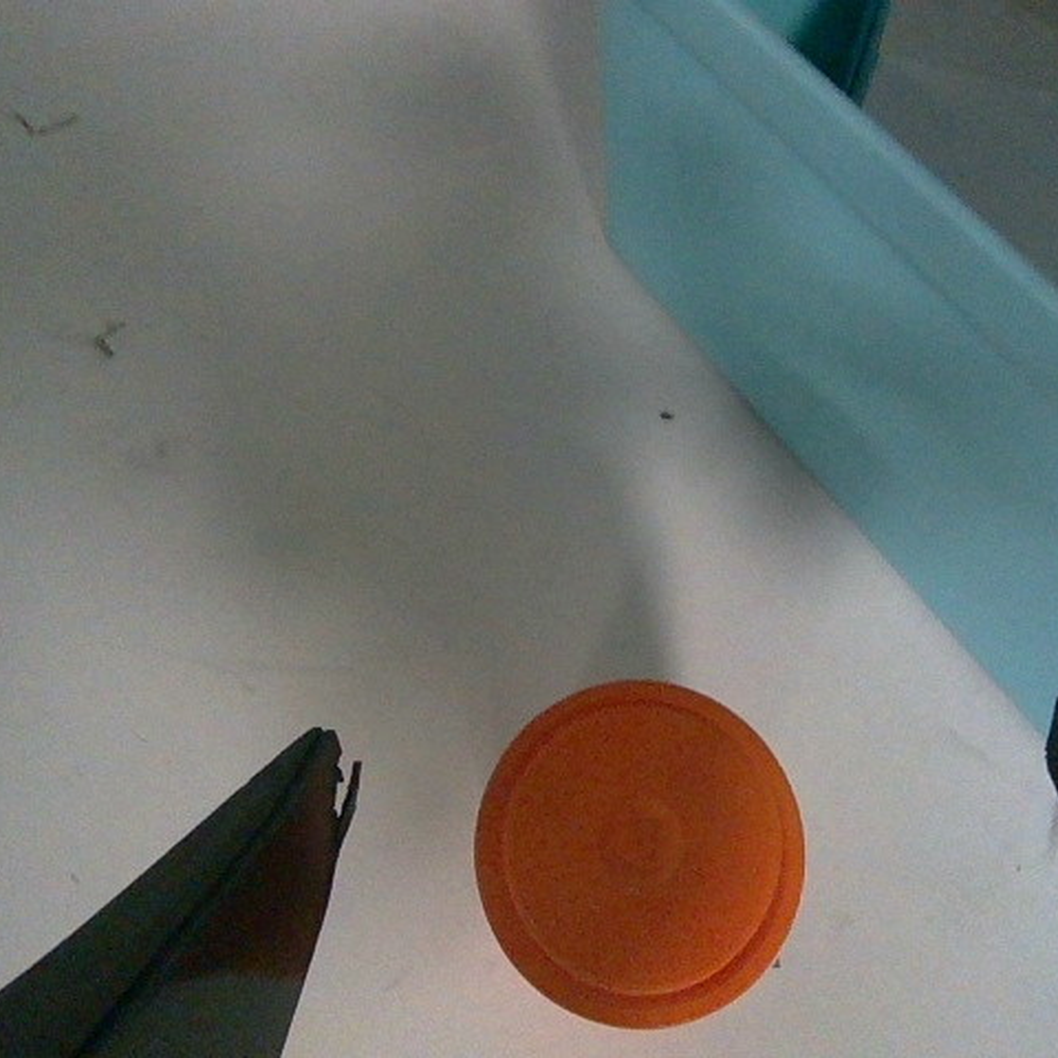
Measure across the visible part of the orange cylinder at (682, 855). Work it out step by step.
Real size ≈ 4.4 cm
Endpoints: (474, 855), (803, 855)
Apparent size = 803 − 474 = 329 px
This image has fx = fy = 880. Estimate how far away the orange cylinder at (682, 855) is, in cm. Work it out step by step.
Depth = focal length × real size / apparent size = 880 × 4.4 / 329 = 11.8 cm
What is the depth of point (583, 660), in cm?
20.8
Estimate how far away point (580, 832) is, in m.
0.116
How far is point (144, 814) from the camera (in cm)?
18.8
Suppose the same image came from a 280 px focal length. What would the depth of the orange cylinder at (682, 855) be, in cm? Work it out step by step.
Depth = focal length × real size / apparent size = 280 × 4.4 / 329 = 3.7 cm
